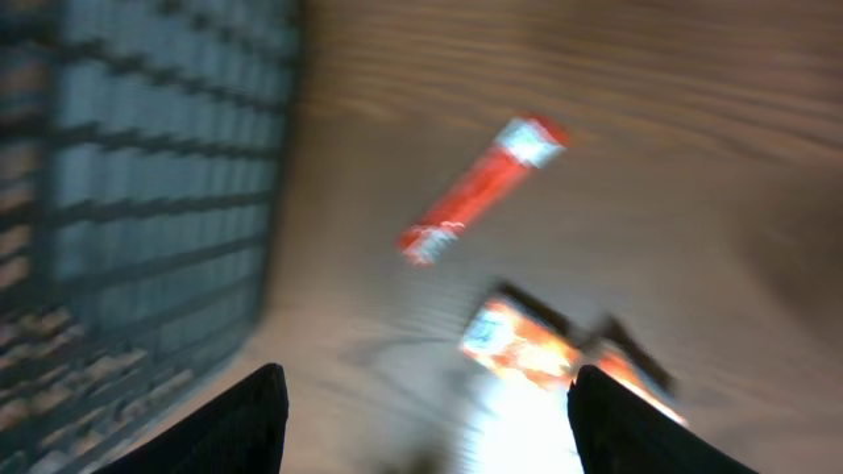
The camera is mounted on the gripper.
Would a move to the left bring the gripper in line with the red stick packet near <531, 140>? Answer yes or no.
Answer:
no
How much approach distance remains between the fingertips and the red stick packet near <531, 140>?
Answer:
10.4 inches
